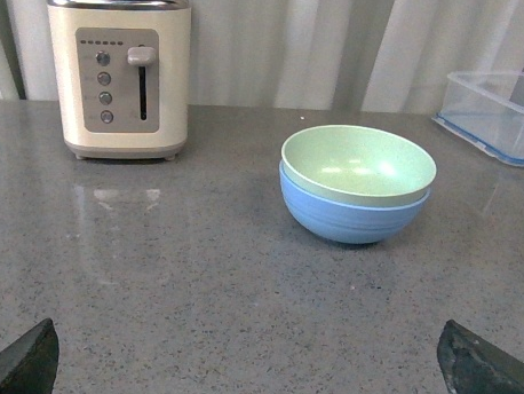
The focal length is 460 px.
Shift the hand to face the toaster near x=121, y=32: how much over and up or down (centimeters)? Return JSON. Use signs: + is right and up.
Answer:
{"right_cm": -8.9, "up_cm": 2.1}
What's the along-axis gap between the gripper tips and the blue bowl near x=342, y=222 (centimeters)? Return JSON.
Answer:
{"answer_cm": 26.3}
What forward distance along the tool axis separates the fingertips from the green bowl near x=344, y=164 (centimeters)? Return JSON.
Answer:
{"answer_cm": 37.8}
